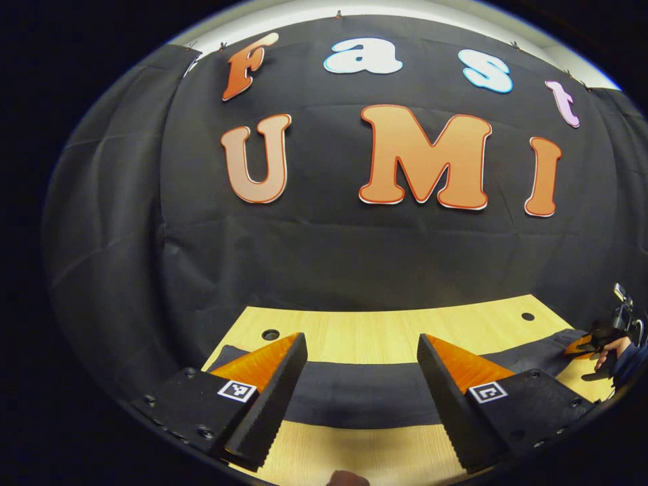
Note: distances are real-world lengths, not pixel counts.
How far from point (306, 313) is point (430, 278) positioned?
46.5cm

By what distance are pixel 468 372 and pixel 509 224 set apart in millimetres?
703

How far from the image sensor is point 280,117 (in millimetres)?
559

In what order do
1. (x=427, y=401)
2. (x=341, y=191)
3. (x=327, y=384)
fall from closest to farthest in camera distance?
1. (x=427, y=401)
2. (x=327, y=384)
3. (x=341, y=191)

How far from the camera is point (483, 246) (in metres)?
0.563

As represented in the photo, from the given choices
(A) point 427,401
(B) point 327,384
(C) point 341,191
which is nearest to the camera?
(A) point 427,401

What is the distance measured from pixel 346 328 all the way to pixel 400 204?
18.48 inches

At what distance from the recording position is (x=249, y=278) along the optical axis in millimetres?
769

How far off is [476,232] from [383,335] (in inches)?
18.59

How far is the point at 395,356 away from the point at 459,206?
1.720 feet

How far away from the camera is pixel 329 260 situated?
2.252ft

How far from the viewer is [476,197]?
51.2cm

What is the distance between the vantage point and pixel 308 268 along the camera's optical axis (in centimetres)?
70.9

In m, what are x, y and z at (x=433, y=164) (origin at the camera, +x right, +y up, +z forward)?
(0.294, 0.256, 0.512)

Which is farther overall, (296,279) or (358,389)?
(296,279)

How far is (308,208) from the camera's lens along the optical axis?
0.635m

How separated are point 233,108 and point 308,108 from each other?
294 millimetres

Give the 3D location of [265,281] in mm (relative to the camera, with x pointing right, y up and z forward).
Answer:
(-217, -157, 760)

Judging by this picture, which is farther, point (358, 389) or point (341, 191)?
point (341, 191)

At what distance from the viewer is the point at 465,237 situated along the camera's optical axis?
56.8 centimetres

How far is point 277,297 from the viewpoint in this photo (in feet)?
2.551

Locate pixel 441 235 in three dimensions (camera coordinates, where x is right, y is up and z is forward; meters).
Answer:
(0.350, 0.029, 0.582)

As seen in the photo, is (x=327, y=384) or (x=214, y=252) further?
(x=214, y=252)
